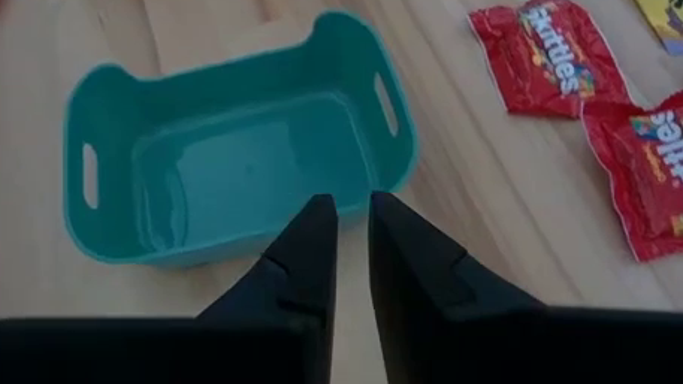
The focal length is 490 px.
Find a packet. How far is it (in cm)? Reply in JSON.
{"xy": [679, 192], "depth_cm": 22.9}
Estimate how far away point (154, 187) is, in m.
0.270
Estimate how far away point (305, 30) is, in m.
0.313
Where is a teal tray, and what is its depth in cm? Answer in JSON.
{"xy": [244, 135], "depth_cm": 27.9}
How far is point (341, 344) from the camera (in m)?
0.228
